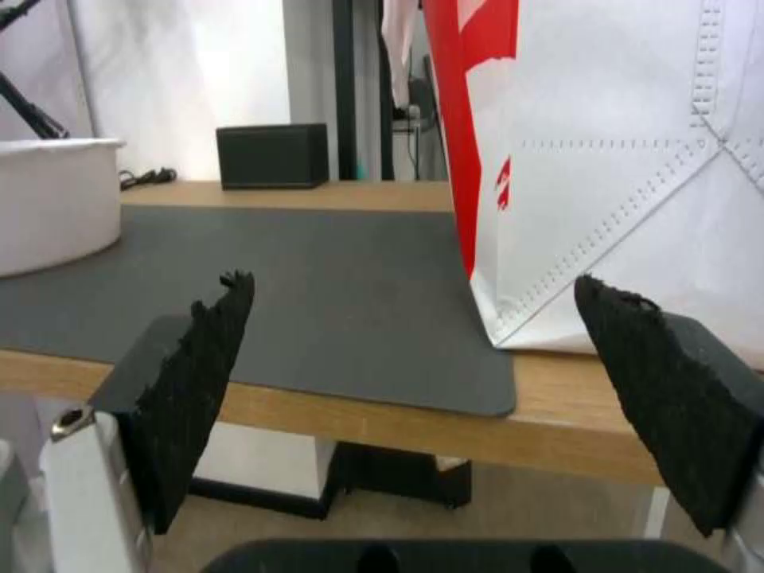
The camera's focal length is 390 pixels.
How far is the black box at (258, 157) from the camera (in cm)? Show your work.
Real size ≈ 22.4 cm
Edges: (219, 159), (327, 155)
Size in pixels = √((327 - 219)² + (159 - 155)²) = 108 px
Depth = focal length × real size / size in pixels = 390 × 22.4 / 108 = 80.9 cm
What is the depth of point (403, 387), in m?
0.231
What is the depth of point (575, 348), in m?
0.236
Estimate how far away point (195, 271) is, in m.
0.408
